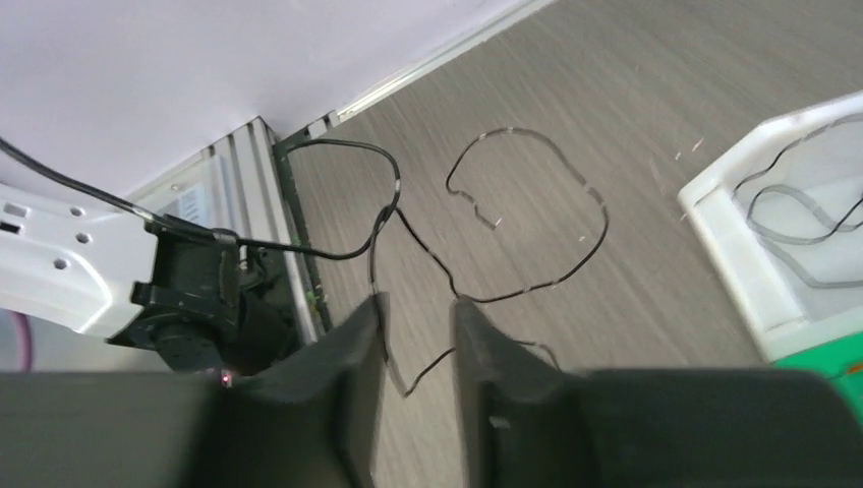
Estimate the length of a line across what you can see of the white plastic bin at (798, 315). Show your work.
Real size ≈ 12.2 cm
Edges: (763, 123), (836, 338)
Size in the image = sqrt((836 - 763)^2 + (338 - 123)^2) = 227 px
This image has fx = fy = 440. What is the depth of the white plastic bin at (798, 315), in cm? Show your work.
Depth = focal length * real size / size in the image = 440 * 12.2 / 227 = 23.6 cm
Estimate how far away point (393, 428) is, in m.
0.323
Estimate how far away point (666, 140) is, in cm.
35.4
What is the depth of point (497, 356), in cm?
8.9
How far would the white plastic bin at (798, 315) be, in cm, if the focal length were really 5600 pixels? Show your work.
Depth = focal length * real size / size in the image = 5600 * 12.2 / 227 = 301.0 cm
